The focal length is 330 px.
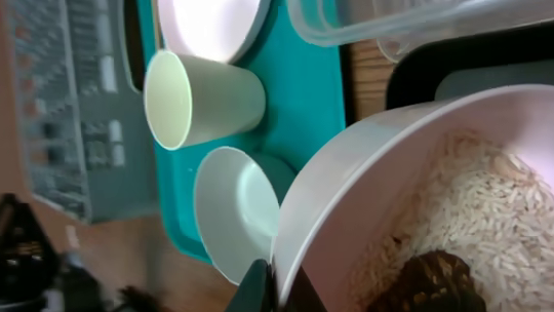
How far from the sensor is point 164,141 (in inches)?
10.90

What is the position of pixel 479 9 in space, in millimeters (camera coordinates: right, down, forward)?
(59, -43, 96)

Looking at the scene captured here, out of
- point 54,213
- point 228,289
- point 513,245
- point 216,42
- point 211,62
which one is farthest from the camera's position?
point 54,213

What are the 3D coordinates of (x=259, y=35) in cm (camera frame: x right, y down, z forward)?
(-1.6, -10.9, 30.0)

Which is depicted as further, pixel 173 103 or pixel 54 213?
pixel 54 213

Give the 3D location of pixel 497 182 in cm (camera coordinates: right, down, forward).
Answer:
(8.1, 1.0, 12.2)

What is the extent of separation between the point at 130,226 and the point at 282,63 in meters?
0.461

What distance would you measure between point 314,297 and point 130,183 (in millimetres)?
423

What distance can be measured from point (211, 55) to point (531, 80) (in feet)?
0.905

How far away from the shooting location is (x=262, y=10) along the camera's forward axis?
0.901 ft

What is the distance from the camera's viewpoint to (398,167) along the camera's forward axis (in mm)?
123

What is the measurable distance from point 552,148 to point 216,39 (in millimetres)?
300

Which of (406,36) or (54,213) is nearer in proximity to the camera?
(406,36)

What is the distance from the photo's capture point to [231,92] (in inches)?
10.50

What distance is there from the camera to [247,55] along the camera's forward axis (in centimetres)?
31.4

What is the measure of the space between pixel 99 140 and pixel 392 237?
1.304 ft

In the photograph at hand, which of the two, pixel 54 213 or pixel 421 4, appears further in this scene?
pixel 54 213

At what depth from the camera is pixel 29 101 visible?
750 millimetres

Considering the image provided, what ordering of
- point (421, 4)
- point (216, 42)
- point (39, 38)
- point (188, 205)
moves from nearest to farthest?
1. point (421, 4)
2. point (216, 42)
3. point (188, 205)
4. point (39, 38)

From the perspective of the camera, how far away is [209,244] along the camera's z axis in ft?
1.033

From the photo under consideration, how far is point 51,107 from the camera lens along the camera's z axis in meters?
0.769

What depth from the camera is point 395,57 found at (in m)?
0.210

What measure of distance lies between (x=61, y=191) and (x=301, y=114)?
0.617m
